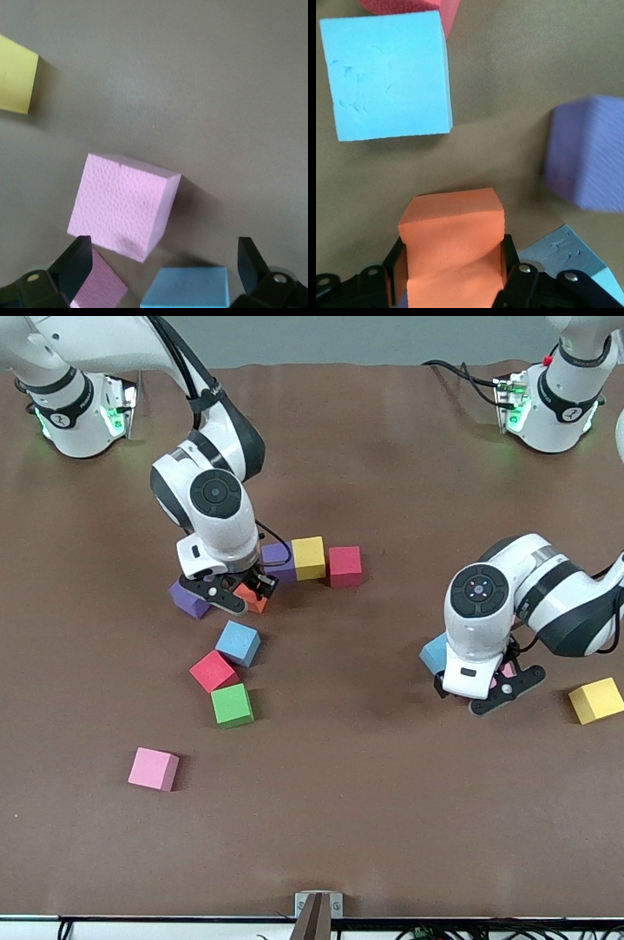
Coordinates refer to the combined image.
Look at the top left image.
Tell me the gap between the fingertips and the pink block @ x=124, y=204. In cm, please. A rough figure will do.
The gap is 4 centimeters.
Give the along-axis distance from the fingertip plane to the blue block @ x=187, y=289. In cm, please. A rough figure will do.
Around 2 centimeters forward.
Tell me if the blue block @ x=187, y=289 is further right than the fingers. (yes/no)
yes
